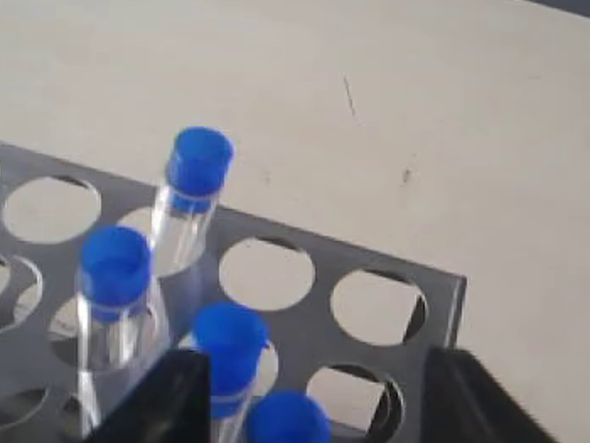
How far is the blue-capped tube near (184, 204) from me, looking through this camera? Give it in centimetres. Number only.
16.4
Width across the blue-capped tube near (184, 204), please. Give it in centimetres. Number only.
1.2
